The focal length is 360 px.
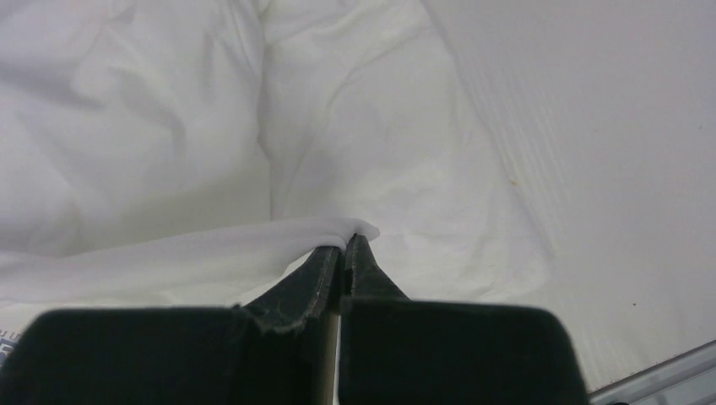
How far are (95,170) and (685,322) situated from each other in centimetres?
41.8

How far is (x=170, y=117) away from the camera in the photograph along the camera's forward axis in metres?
0.211

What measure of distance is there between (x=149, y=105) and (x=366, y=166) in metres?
0.134

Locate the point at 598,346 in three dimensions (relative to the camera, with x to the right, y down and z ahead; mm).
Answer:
(181, 108, 266)

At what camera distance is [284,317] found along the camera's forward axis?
0.068 meters

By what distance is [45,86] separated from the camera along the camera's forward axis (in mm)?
213

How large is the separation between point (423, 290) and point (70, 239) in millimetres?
233

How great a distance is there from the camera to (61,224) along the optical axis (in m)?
0.225

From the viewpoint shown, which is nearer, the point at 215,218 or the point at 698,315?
the point at 215,218

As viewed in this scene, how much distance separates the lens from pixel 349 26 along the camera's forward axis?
0.704 feet

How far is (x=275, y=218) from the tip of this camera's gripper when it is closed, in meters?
0.100

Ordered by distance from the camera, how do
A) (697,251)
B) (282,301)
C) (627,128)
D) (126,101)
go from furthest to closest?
(697,251) → (627,128) → (126,101) → (282,301)

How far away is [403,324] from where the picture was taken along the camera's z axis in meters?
0.033

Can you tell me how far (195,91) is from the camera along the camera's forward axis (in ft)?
0.692

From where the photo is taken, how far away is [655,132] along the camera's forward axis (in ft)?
0.772

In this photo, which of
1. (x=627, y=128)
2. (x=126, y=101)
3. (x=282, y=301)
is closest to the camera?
(x=282, y=301)

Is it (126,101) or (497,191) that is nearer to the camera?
(126,101)

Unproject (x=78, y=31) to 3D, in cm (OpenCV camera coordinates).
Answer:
(-16.2, -9.9, 21.1)

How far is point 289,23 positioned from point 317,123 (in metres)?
0.060

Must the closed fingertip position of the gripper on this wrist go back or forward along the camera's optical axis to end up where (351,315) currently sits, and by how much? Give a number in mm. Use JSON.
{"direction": "back", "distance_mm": 115}

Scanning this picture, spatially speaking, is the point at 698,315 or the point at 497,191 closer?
the point at 497,191

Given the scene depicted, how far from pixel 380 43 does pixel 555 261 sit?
188 mm

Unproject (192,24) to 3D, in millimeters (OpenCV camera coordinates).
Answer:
(-93, -101, 205)

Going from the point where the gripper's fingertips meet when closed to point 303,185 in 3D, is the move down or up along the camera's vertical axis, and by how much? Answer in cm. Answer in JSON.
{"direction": "up", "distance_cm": 2.8}

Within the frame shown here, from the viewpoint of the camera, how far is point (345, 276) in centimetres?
9.9

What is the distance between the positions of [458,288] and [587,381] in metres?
0.130

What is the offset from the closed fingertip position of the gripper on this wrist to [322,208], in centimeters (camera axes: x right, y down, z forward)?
(-1.4, -1.3, 8.8)
